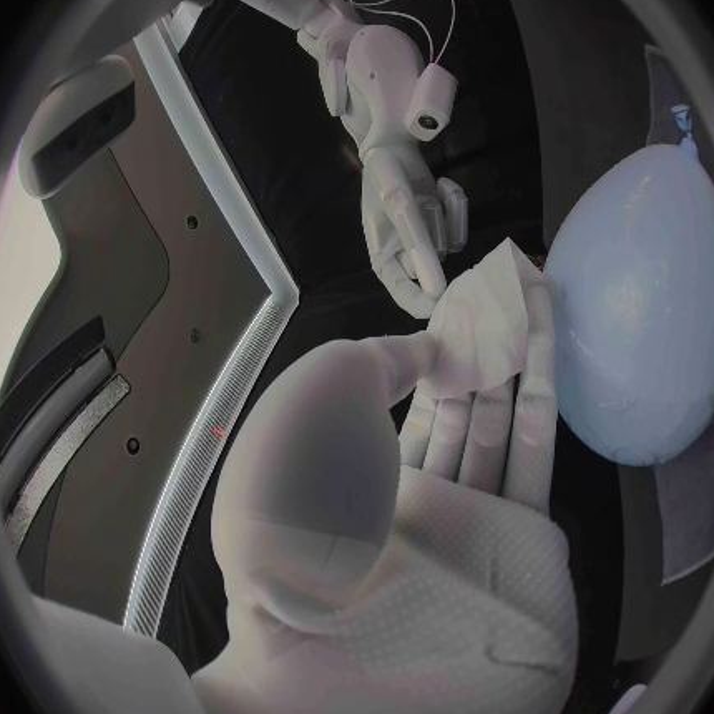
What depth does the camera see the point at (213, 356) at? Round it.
The estimated depth of the point at (213, 356) from the camera is 121 cm.
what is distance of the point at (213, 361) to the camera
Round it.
The point at (213, 361) sits 121 cm from the camera.
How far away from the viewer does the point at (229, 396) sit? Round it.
The point at (229, 396) appears at a camera distance of 129 cm.
